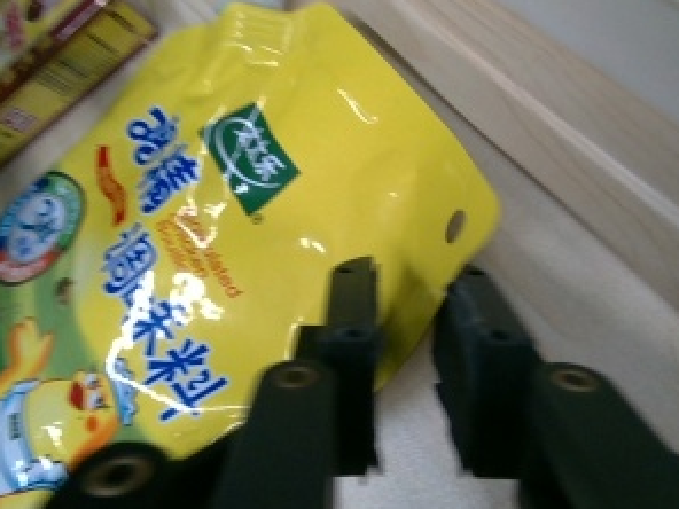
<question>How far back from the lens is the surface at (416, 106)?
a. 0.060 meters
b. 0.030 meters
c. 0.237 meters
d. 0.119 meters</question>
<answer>d. 0.119 meters</answer>
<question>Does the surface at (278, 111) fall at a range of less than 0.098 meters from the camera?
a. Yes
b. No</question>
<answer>b. No</answer>
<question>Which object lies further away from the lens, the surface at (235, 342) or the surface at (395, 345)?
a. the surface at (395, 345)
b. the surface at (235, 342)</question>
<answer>b. the surface at (235, 342)</answer>
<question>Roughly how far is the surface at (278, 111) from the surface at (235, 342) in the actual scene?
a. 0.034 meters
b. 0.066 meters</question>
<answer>b. 0.066 meters</answer>
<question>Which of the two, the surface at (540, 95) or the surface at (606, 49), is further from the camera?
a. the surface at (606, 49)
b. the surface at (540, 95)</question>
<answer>b. the surface at (540, 95)</answer>
